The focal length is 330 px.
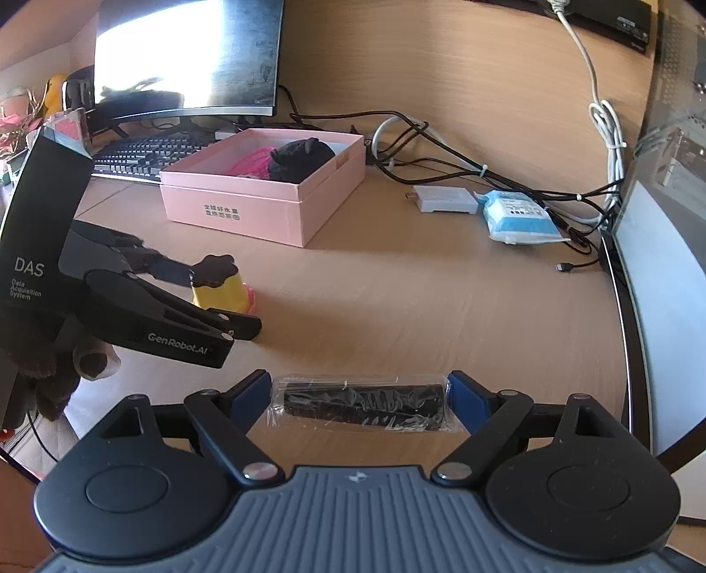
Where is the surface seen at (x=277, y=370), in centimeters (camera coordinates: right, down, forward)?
(-5.6, 5.0, 21.8)

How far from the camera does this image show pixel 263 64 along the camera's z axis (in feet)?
1.29

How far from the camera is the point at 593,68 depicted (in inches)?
10.87

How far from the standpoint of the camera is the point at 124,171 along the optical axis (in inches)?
18.44

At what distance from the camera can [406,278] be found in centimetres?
29.6

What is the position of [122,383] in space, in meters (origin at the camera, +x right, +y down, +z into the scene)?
(-0.179, 0.064, 0.196)

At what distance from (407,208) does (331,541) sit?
39.3 cm

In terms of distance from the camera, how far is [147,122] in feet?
2.17

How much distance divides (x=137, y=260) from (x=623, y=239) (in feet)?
1.61

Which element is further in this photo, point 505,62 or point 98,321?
point 505,62

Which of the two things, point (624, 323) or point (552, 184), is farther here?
point (552, 184)

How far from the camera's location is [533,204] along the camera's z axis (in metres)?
0.34

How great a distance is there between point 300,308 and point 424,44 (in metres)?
0.44

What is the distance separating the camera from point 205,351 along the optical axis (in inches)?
6.26

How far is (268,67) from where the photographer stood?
0.39 metres

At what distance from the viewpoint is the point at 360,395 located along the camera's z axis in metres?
0.13

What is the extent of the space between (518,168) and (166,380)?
20.28 inches

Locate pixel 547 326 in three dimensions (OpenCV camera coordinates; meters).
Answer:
(0.168, 0.025, 0.258)

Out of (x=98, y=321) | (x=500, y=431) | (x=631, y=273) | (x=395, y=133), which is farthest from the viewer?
(x=395, y=133)

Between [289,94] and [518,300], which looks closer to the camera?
[518,300]

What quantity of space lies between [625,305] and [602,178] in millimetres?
244

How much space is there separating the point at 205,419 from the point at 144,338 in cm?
9.0

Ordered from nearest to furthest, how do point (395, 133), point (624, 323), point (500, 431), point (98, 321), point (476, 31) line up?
1. point (500, 431)
2. point (98, 321)
3. point (624, 323)
4. point (476, 31)
5. point (395, 133)
